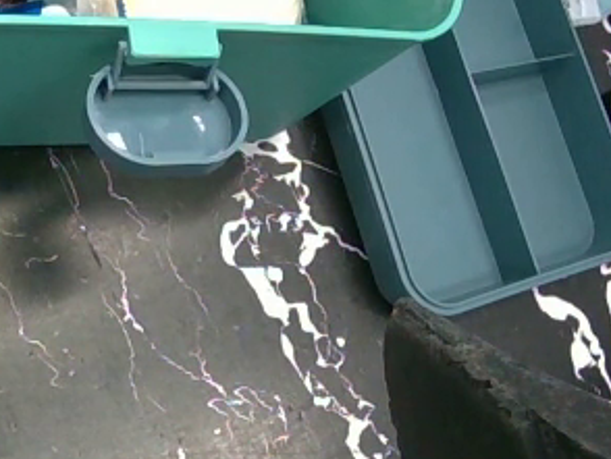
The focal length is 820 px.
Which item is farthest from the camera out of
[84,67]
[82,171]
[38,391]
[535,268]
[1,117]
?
[535,268]

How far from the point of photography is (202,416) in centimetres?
33.5

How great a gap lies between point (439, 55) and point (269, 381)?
18.9 centimetres

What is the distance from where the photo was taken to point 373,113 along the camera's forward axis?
1.340 feet

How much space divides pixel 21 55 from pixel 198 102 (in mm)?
53

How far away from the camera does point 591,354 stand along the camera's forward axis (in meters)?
0.444

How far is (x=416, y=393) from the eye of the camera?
13.2cm

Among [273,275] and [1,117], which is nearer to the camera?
[1,117]

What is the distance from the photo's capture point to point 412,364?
0.134 meters

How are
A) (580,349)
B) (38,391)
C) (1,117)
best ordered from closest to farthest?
1. (1,117)
2. (38,391)
3. (580,349)

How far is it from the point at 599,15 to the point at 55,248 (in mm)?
340

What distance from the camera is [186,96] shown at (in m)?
0.241

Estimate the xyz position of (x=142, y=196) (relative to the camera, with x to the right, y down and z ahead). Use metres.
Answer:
(-0.070, -0.014, 0.343)

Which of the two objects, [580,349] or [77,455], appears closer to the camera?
[77,455]

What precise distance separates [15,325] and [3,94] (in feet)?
0.323

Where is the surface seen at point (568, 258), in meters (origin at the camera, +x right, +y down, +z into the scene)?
(0.135, 0.015, 0.447)

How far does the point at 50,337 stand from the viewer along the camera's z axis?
0.312 metres

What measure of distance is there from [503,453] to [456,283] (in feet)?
1.037

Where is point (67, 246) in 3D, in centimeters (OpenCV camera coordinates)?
(-9.7, 0.7, 32.3)

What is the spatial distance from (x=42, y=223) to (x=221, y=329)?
0.288ft

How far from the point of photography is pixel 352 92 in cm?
40.5

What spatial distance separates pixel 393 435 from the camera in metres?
0.377

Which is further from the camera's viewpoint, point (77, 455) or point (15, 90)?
point (77, 455)
